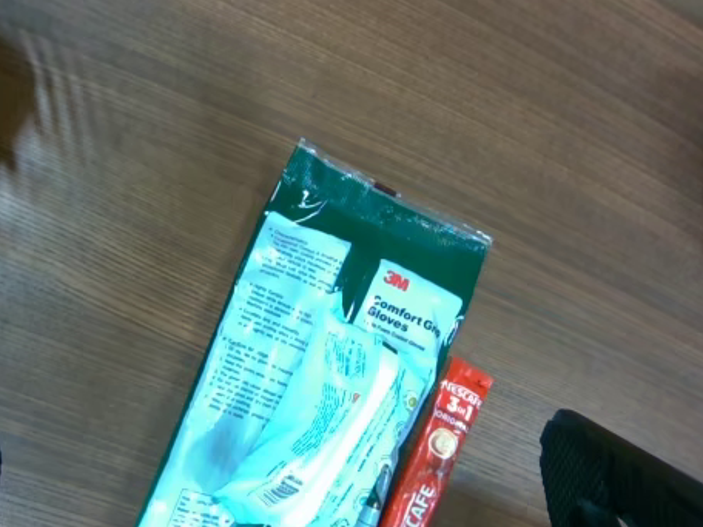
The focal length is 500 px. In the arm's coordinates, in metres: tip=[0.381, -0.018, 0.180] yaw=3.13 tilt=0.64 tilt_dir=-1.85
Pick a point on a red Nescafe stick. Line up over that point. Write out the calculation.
Red Nescafe stick: at (467, 382)
Where the gripper would land: (214, 378)
Offset right in the picture ≈ 0.155 m
Offset up in the picture ≈ -0.003 m
Picture right, in the arm's axes = (cos(yaw), sin(yaw)) = (cos(3.13), sin(3.13)) = (-1.000, 0.012)
Picture up, in the arm's axes = (-sin(yaw), cos(yaw)) = (-0.012, -1.000)
Move = offset right * picture right + offset up * picture up = 0.155 * (-1.000, 0.012) + (-0.003) * (-0.012, -1.000) = (-0.155, 0.005) m
Target = tip + move = (0.381, -0.018) + (-0.155, 0.005) = (0.226, -0.013) m
Distance to move = sqrt((-0.155)^2 + 0.005^2) = 0.155 m
Already lined up (within 0.02 m)? 0.155 >= 0.02, so no
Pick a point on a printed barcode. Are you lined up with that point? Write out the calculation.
Printed barcode: at (289, 487)
Where the gripper would land: (214, 378)
Offset right in the picture ≈ 0.036 m
Offset up in the picture ≈ -0.050 m
Picture right, in the arm's axes = (cos(yaw), sin(yaw)) = (cos(3.13), sin(3.13)) = (-1.000, 0.012)
Picture up, in the arm's axes = (-sin(yaw), cos(yaw)) = (-0.012, -1.000)
Move = offset right * picture right + offset up * picture up = 0.036 * (-1.000, 0.012) + (-0.050) * (-0.012, -1.000) = (-0.035, 0.050) m
Target = tip + move = (0.381, -0.018) + (-0.035, 0.050) = (0.346, 0.032) m
Distance to move = sqrt((-0.035)^2 + 0.050^2) = 0.061 m
Lined up (within 0.02 m)? 0.061 >= 0.02, so no
